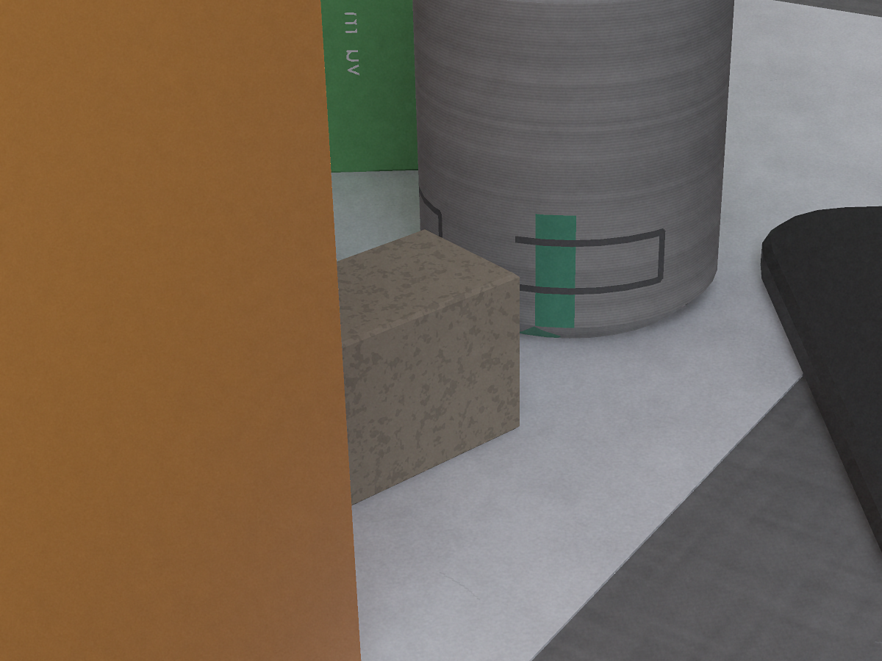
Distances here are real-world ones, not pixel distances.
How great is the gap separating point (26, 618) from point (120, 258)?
4.0cm

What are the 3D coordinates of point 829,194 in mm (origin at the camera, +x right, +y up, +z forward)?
(108, 38, 447)

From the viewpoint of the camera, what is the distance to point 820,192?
0.448 metres

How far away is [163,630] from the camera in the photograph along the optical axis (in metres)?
0.199

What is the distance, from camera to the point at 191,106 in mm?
184

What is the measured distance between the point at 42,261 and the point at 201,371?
3.8cm

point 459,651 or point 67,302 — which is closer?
point 67,302

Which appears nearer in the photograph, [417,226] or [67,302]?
[67,302]

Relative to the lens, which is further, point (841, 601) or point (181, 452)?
point (841, 601)

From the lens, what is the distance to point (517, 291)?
0.327 meters

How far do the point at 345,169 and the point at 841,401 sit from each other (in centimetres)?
18.7

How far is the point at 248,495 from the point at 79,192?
0.061m

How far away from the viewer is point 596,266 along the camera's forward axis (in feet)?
1.188

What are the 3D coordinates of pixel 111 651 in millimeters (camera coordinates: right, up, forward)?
(-39, -38, 188)

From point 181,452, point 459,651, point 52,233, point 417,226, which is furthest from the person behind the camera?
point 417,226

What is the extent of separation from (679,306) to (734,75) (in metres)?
0.182

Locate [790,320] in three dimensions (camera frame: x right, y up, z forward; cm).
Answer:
(8.0, 0.2, 36.8)

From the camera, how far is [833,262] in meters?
0.387

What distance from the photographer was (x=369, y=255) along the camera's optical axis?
0.334m

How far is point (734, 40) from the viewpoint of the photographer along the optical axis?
56.7cm

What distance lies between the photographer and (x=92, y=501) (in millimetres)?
179

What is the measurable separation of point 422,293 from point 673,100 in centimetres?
7.6

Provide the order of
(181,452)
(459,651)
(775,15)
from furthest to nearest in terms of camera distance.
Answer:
1. (775,15)
2. (459,651)
3. (181,452)
